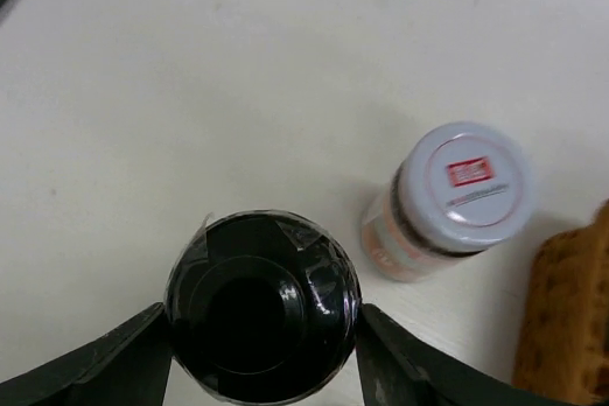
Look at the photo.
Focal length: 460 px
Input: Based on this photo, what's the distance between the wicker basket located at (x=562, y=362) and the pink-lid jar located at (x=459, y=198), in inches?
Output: Roughly 4.3 inches in a straight line.
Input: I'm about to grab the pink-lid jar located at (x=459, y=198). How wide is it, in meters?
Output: It's about 0.058 meters across.
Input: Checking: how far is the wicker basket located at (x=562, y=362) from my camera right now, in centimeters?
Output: About 23.8 centimeters.
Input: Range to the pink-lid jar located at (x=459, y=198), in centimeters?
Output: About 20.7 centimeters.
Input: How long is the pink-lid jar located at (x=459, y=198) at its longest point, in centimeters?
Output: Looks like 9.8 centimeters.
